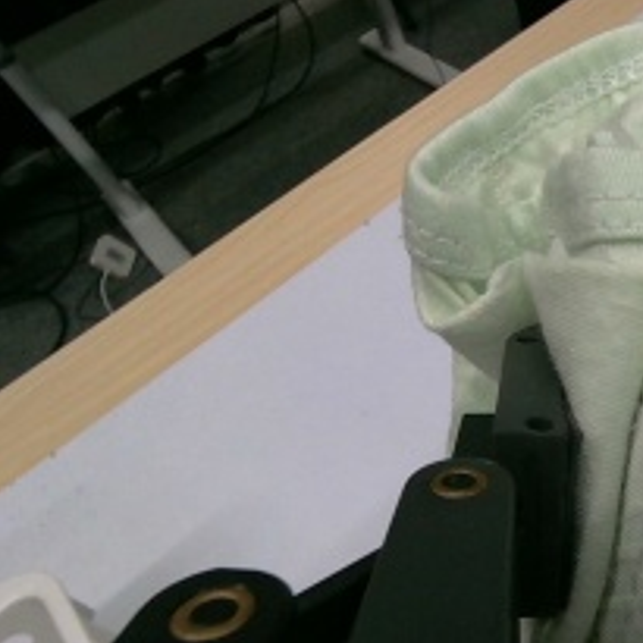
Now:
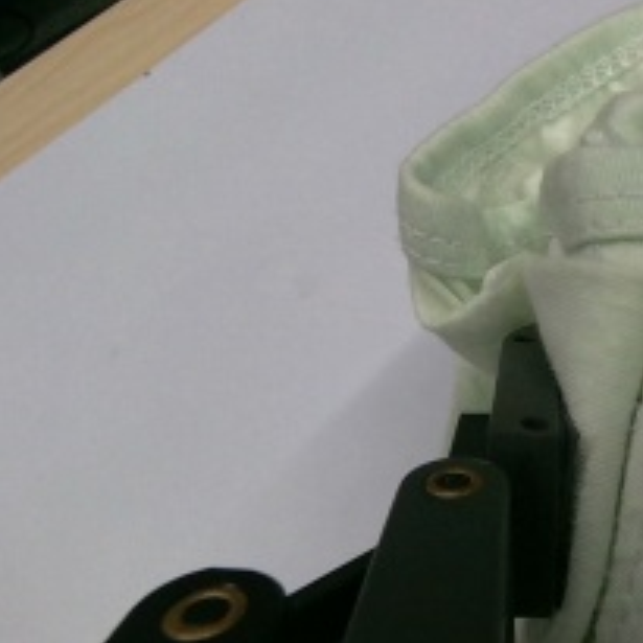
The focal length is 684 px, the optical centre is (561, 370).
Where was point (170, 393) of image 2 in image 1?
[409, 440]
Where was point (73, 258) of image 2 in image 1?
[329, 349]
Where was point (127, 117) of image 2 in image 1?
[356, 252]
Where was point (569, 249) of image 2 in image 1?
moved
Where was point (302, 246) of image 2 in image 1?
hidden
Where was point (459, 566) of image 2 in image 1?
on the gripper
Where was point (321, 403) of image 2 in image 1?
hidden
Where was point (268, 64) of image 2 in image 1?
hidden
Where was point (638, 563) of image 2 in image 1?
moved
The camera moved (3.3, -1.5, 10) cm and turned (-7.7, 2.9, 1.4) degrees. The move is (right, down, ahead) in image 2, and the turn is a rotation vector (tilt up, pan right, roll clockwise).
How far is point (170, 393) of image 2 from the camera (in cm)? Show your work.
In image 1: (409, 440)
Lens distortion: small
Corrected for the turn = (409, 440) rotated by (7.7, -2.9, -1.4) degrees = (374, 352)
Parallax in x = 374 - 170 = 204 px
Pixels from centre = 374 - 561 = -187 px
Depth = (focal length · move right - pixels from centre · move ahead) / parallax = (684 · 3.3 - (-187) · 10) / 204 = (2257.2 - (-1870)) / 204 = 4127.2 / 204 = 20.2 cm
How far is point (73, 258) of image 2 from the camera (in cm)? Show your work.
In image 1: (329, 349)
Lens distortion: small
Corrected for the turn = (329, 349) rotated by (7.7, -2.9, -1.4) degrees = (285, 261)
Parallax in x = 285 - 73 = 212 px
Pixels from centre = 285 - 561 = -276 px
Depth = (focal length · move right - pixels from centre · move ahead) / parallax = (684 · 3.3 - (-276) · 10) / 212 = (2257.2 - (-2760)) / 212 = 5017.2 / 212 = 23.7 cm
